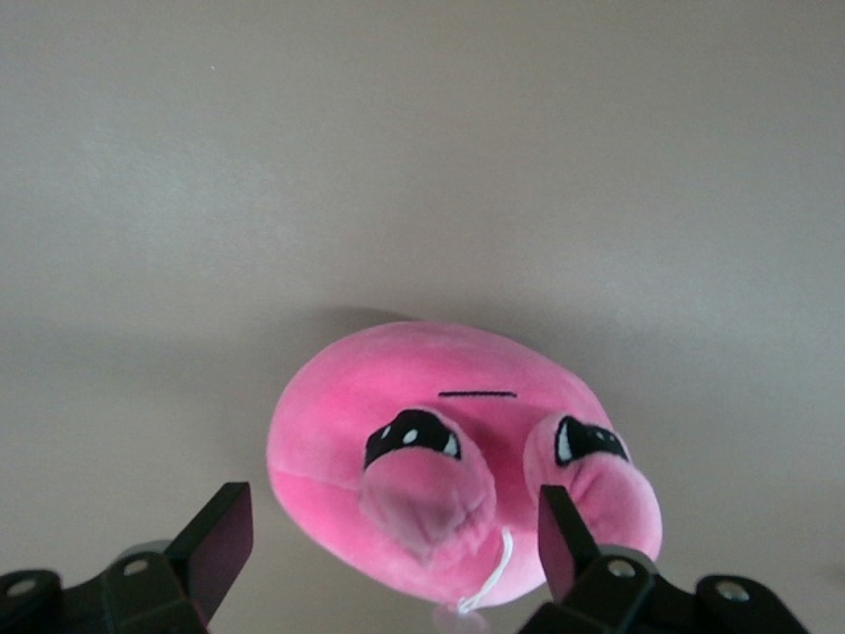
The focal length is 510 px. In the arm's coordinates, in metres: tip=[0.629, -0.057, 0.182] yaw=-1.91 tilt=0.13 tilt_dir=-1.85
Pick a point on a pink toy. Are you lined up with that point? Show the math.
Pink toy: pixel (420, 432)
Going straight down, the gripper lands at: (391, 493)
Gap right in the picture ≈ 0.013 m
Gap up in the picture ≈ 0.017 m
Picture right, in the arm's axes = (cos(yaw), sin(yaw)) = (cos(-1.91), sin(-1.91)) = (-0.333, -0.943)
Picture up, in the arm's axes = (-sin(yaw), cos(yaw)) = (0.943, -0.333)
Move = gap right × picture right + gap up × picture up = 0.013 × (-0.333, -0.943) + 0.017 × (0.943, -0.333) = (0.012, -0.018) m
New position = tip + move = (0.629, -0.057) + (0.012, -0.018) = (0.641, -0.075) m
Length of the move = √(0.012² + (-0.018)²) = 0.022 m
Lined up (within 0.02 m)? 0.022 ≥ 0.02, so no
